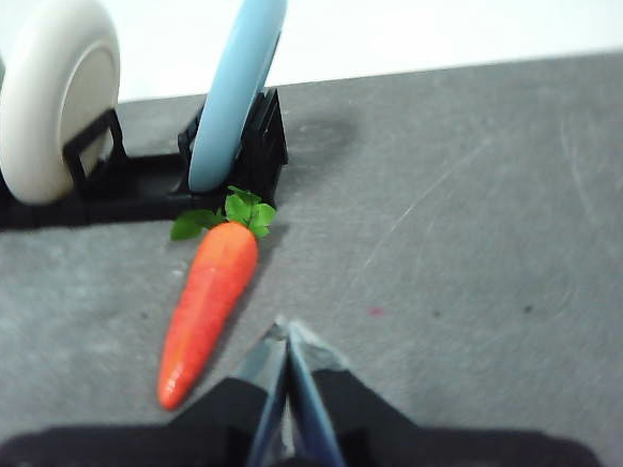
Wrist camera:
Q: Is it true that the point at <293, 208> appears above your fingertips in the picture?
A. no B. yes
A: B
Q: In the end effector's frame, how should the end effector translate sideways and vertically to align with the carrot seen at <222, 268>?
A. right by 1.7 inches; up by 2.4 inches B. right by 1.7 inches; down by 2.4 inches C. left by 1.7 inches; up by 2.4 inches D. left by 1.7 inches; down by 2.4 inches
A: D
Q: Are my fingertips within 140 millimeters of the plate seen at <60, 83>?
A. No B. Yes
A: A
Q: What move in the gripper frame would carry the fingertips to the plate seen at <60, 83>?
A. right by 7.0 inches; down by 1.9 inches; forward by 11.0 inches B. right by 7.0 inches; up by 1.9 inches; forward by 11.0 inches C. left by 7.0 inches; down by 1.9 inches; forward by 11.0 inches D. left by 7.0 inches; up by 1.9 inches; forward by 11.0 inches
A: D
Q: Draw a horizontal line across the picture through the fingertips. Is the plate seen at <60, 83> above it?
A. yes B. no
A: A
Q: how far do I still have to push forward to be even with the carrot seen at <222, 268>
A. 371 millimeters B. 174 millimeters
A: B
